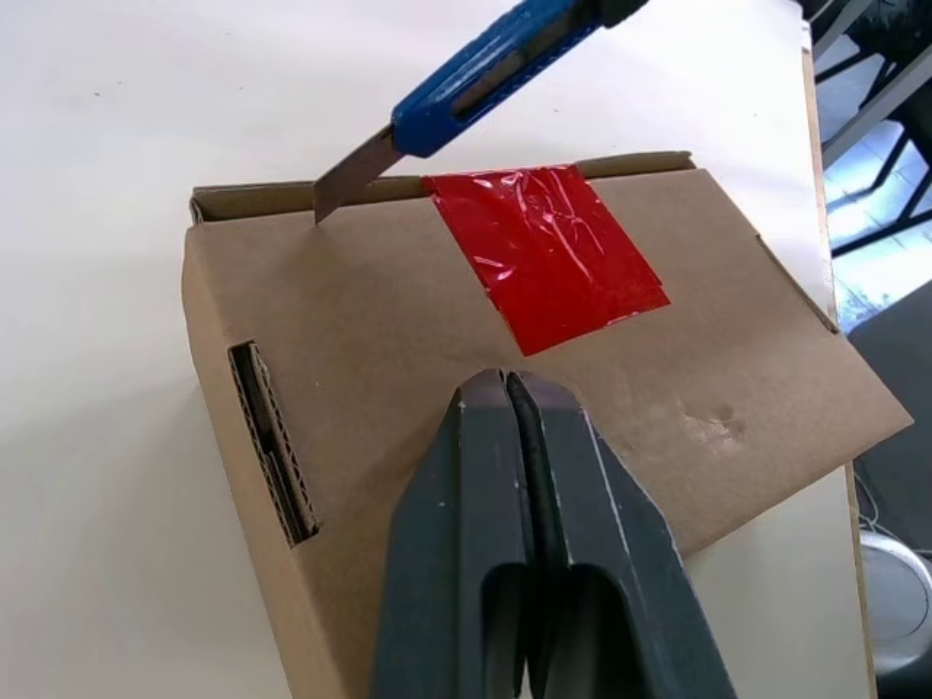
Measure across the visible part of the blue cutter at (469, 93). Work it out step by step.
True size ~ 1.1 cm
Opposite edges: (447, 60), (484, 114)
Size in pixels = sqrt((484 - 447)**2 + (114 - 60)**2) = 65 px
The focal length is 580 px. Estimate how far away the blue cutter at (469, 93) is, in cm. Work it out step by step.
Depth = focal length * true size / size in pixels = 580 * 1.1 / 65 = 9.8 cm
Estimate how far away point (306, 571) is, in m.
0.08
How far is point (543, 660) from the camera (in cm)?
6.4
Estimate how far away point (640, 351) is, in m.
0.12
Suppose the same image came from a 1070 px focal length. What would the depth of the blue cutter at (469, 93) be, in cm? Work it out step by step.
Depth = focal length * true size / size in pixels = 1070 * 1.1 / 65 = 18.1 cm
